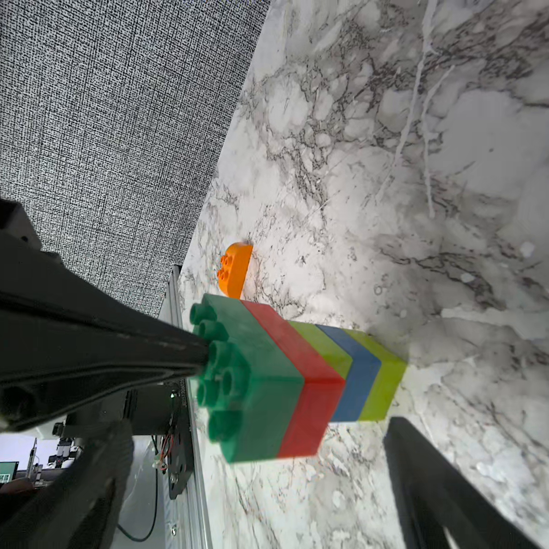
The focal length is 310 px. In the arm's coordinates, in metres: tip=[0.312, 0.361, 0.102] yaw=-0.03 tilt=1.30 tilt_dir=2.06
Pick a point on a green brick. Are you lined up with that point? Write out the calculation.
Green brick: pixel (255, 381)
Spot straight below the gripper: (440, 447)
Error right in the image ≈ 0.005 m (measured parallel to the ground, though from here the point appears left of the landing spot)
Error up in the image ≈ 0.015 m
Image right, in the arm's axes = (cos(yaw), sin(yaw)) = (cos(-0.03), sin(-0.03)) = (1.000, -0.030)
Image up, in the arm's axes = (-sin(yaw), cos(yaw)) = (0.030, 1.000)
Move = error right × image right + error up × image up = 0.005 × (1.000, -0.030) + 0.015 × (0.030, 1.000) = (0.005, 0.015) m
New position = tip + move = (0.312, 0.361) + (0.005, 0.015) = (0.317, 0.376) m
Distance to move = √(0.005² + 0.015²) = 0.016 m
Lined up (within 0.02 m)? 0.016 < 0.02, so yes
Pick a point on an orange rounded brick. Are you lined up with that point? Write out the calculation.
Orange rounded brick: pixel (234, 268)
Spot straight below the gripper: (440, 447)
Error right in the image ≈ -0.183 m
Error up in the image ≈ 0.169 m
Image right, in the arm's axes = (cos(yaw), sin(yaw)) = (cos(-0.03), sin(-0.03)) = (1.000, -0.030)
Image up, in the arm's axes = (-sin(yaw), cos(yaw)) = (0.030, 1.000)
Move = error right × image right + error up × image up = -0.183 × (1.000, -0.030) + 0.169 × (0.030, 1.000) = (-0.178, 0.174) m
New position = tip + move = (0.312, 0.361) + (-0.178, 0.174) = (0.134, 0.535) m
Distance to move = √((-0.178)² + 0.174²) = 0.249 m
Lined up (within 0.02 m)? 0.249 ≥ 0.02, so no
